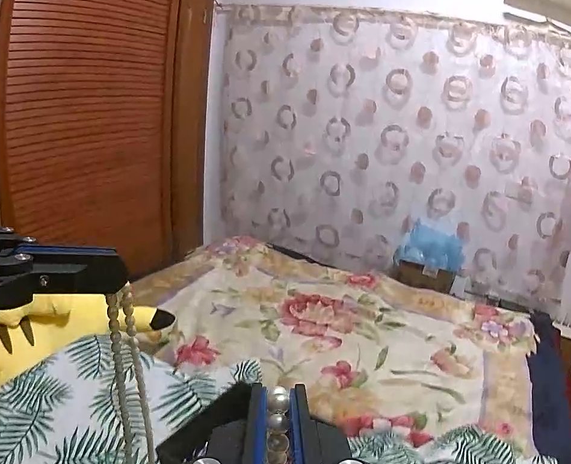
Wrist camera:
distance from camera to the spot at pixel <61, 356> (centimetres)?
Looks like 45.4 cm.
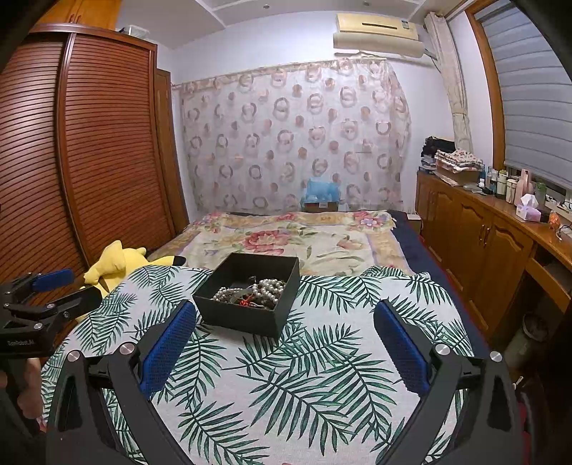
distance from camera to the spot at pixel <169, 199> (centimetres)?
Looks like 137.4 cm.
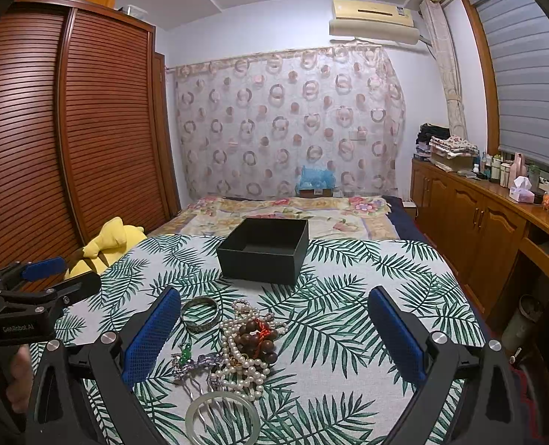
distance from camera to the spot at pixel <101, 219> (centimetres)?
Looks like 90.2 cm.
